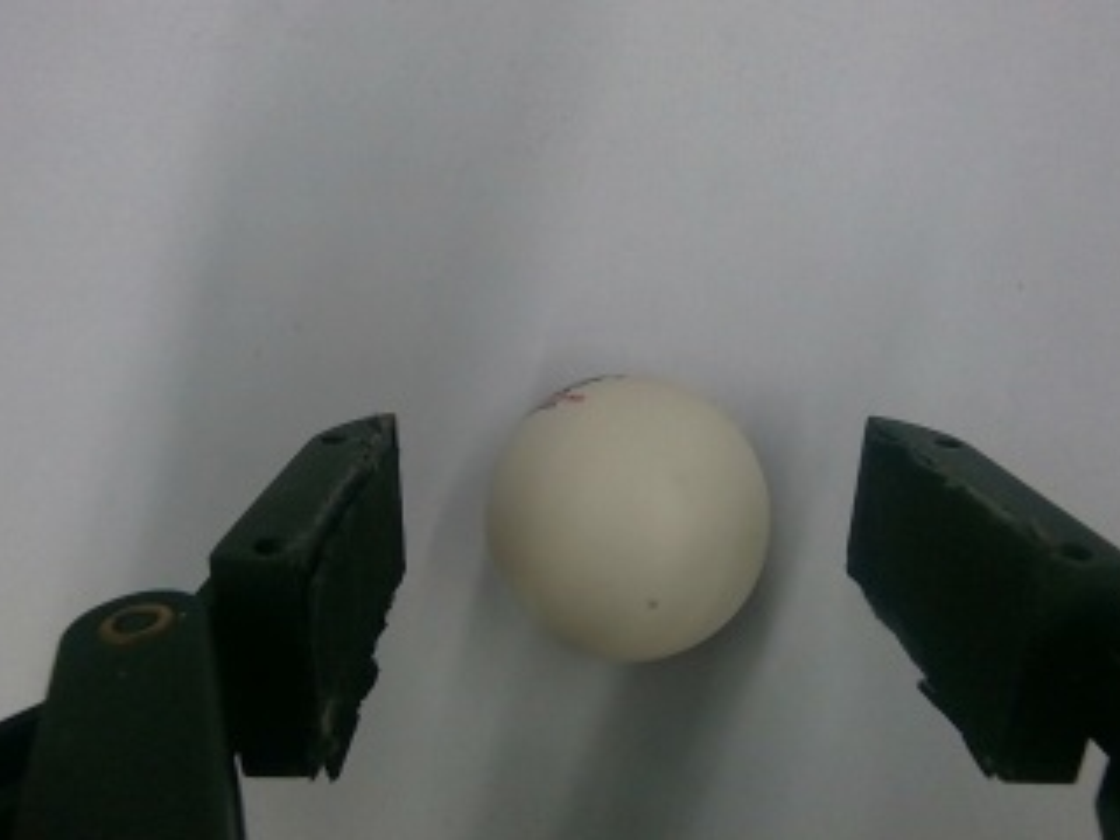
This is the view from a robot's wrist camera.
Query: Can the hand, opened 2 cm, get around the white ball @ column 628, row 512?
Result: Nope
